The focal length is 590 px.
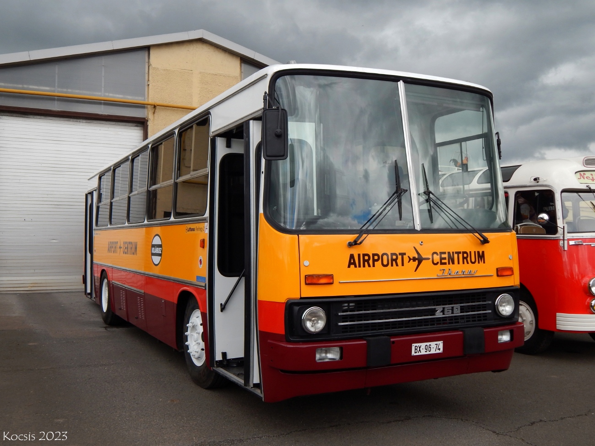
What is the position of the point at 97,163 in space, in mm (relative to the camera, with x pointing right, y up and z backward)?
(-5586, 1676, -16484)

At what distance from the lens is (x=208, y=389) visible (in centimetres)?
614

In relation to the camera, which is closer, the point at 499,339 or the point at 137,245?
the point at 499,339

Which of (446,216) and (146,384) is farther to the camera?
(146,384)

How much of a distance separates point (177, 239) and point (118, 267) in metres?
3.38

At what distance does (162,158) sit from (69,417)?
10.8 feet

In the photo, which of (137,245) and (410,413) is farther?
(137,245)

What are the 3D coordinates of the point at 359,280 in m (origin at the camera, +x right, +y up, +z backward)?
(0.47, -0.44, -4.48)

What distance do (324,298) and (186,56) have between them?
14.3 meters

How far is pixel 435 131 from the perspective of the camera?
202 inches

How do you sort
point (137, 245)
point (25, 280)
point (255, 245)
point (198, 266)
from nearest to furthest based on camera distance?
point (255, 245), point (198, 266), point (137, 245), point (25, 280)

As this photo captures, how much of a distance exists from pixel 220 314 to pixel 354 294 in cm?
166

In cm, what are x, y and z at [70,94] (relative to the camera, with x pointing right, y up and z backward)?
(-609, 347, -1584)

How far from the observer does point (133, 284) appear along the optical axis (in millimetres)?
8586

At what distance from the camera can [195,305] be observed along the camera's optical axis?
6.13 m

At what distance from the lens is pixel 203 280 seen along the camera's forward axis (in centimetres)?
572

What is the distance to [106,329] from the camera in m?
10.4

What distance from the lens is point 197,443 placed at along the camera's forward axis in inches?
179

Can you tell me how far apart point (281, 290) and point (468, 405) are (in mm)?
2449

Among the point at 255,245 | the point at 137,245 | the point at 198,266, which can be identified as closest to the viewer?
the point at 255,245

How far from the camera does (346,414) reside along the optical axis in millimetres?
5285

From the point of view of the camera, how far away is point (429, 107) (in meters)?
5.17

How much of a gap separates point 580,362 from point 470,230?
380 cm
